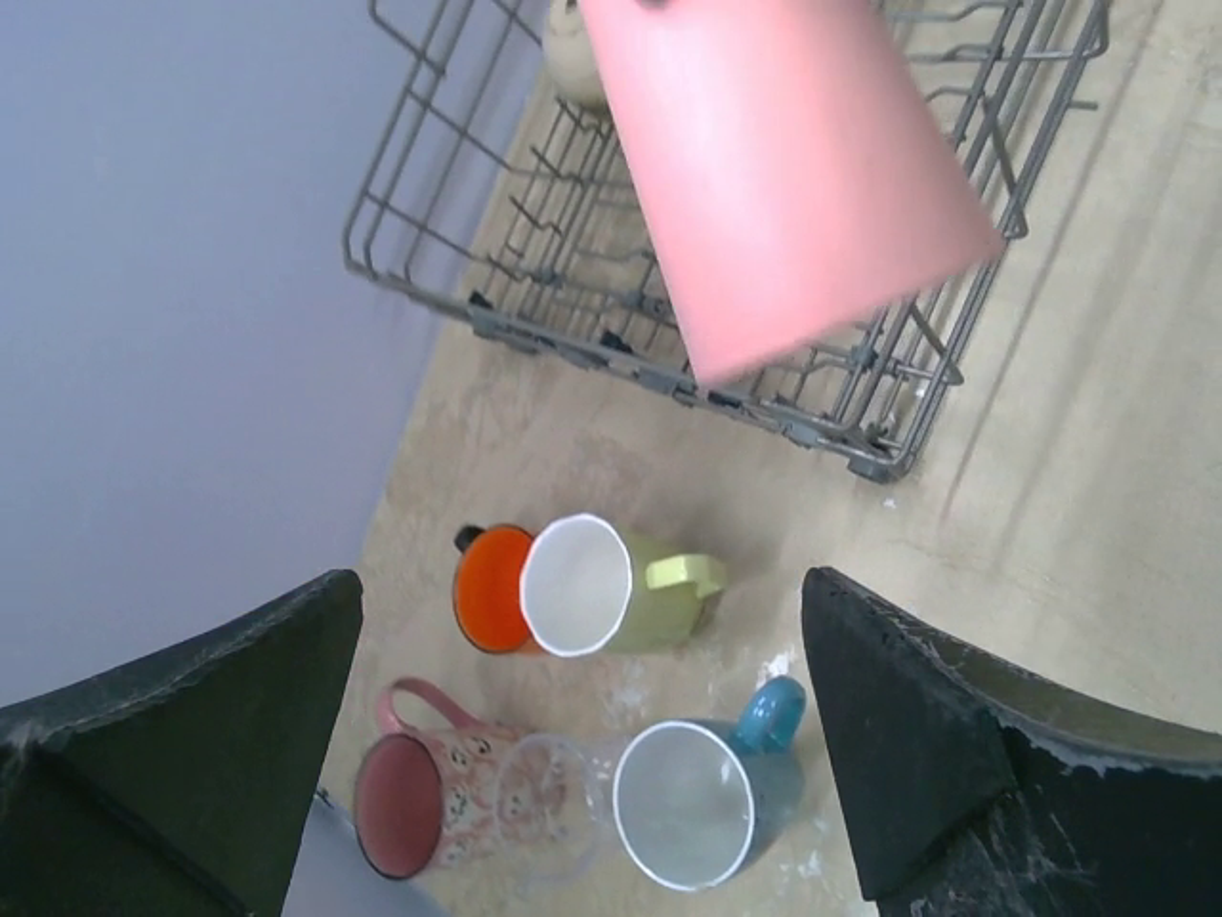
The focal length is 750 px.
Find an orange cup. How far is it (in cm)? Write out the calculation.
Pixel: (493, 553)
Edges: (489, 528), (498, 654)
Size in the image = sqrt((498 - 489)^2 + (654 - 528)^2) = 126 px
Physical size: about 8.6 cm
Depth = focal length * physical size / size in the image = 750 * 8.6 / 126 = 51.2 cm
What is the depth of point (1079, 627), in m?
0.39
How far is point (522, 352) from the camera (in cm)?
66.3
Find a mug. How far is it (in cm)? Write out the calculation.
Pixel: (707, 793)
Edges: (619, 830), (796, 762)
Size in the image = sqrt((796 - 619)^2 + (830 - 762)^2) = 190 px
Physical size: about 10.7 cm
Depth = focal length * physical size / size in the image = 750 * 10.7 / 190 = 42.2 cm
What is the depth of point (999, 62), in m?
0.47
